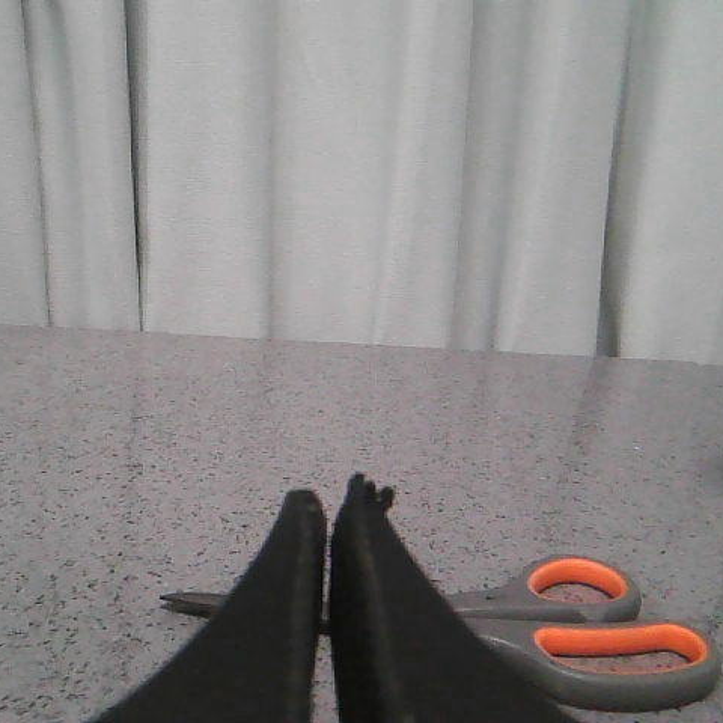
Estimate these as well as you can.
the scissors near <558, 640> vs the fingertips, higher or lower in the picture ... Lower.
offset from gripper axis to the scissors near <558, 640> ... Right 8.3 centimetres, down 12.8 centimetres.
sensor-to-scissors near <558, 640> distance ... 27.0 centimetres.
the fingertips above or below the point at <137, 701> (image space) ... Above.
